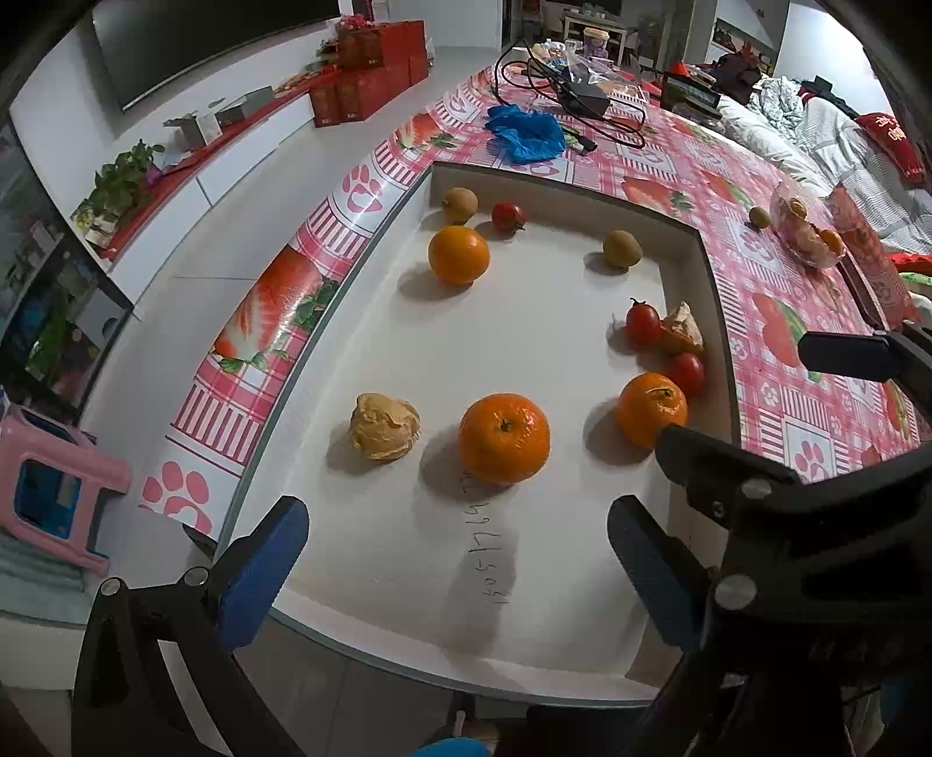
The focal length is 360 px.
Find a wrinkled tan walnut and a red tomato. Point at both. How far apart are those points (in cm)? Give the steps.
Wrinkled tan walnut: at (383, 424), depth ≈ 14.2 cm
Red tomato: at (687, 371), depth ≈ 16.1 cm
Gap across the image ≈ 15.3 cm
Depth gap = 16.1 - 14.2 = 1.9 cm
Total distance = √(gap across the image² + depth gap²) = √(15.3² + 1.9²) = 15.4 cm
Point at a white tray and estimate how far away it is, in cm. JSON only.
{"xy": [386, 582], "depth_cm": 13.7}
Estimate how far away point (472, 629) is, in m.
0.13
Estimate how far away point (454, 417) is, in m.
0.17
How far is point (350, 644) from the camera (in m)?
0.10
